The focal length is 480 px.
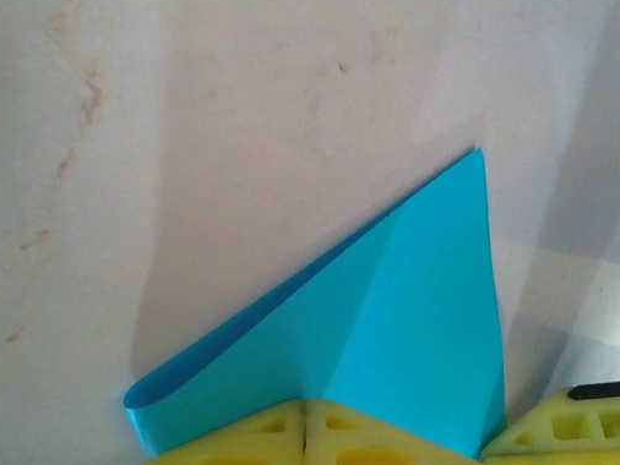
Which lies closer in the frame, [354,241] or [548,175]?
[354,241]

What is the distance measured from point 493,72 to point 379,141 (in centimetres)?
4.3

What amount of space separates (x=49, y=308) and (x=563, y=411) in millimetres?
154

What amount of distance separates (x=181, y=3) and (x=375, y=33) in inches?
1.52

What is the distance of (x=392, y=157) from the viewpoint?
0.324 ft

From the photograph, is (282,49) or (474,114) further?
(474,114)

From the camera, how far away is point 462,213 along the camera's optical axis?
0.387 feet

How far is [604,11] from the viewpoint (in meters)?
0.152

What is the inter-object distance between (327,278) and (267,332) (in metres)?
0.016

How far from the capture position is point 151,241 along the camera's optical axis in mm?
68

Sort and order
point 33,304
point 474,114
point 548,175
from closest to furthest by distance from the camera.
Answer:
point 33,304 < point 474,114 < point 548,175

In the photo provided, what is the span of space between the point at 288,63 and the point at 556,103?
0.325 ft

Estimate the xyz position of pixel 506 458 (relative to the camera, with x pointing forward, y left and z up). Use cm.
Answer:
(14.3, -5.9, -6.8)

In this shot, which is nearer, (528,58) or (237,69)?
(237,69)

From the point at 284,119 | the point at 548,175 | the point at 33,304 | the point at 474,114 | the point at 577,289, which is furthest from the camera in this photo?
the point at 577,289

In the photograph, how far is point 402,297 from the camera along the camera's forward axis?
110 mm

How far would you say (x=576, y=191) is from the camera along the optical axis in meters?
0.163

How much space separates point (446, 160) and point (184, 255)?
0.219 ft

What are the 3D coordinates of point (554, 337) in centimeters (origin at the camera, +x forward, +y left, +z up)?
(17.5, -8.8, -3.8)

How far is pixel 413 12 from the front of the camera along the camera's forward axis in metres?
0.095

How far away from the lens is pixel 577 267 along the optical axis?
17.6 centimetres

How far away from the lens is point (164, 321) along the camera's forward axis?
7.1 centimetres

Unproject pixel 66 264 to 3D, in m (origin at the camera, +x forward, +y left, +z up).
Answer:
(0.061, 0.031, -0.004)
